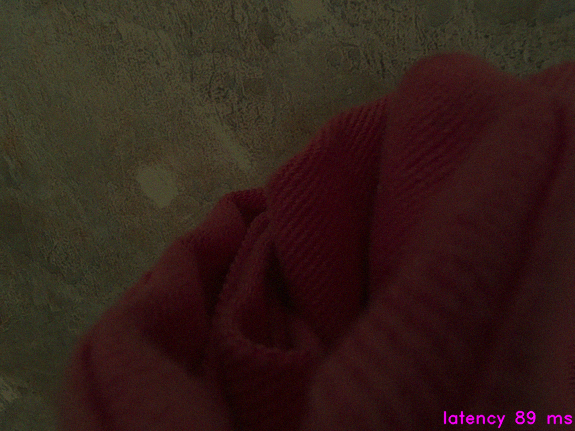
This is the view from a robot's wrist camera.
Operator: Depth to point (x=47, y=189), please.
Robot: About 12.0 centimeters.
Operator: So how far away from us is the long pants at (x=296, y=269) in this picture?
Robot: About 7.0 centimeters.
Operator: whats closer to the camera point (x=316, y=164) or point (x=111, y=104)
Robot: Point (x=316, y=164).
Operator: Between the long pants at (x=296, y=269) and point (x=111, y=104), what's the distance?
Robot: About 8.0 centimeters.
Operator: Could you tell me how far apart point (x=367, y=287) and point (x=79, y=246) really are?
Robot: About 10.4 centimeters.
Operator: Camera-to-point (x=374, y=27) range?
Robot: About 8.7 centimeters.
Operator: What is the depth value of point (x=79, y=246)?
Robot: About 12.4 centimeters.
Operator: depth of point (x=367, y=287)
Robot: About 7.1 centimeters.
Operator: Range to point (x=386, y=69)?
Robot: About 8.9 centimeters.
